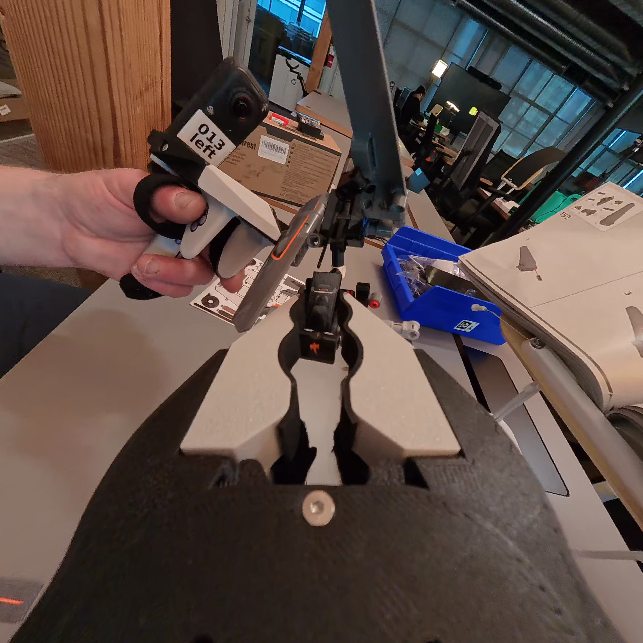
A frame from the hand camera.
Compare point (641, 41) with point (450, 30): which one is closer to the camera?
Point (641, 41) is nearer.

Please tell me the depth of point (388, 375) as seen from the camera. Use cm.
The depth is 8.4 centimetres.

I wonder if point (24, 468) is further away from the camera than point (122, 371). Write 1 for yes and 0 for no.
0

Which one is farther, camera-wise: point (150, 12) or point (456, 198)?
My answer is point (456, 198).

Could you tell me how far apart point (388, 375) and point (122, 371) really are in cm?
Around 30.5 centimetres.

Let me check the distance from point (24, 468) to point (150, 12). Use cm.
Approximately 67.2 centimetres.

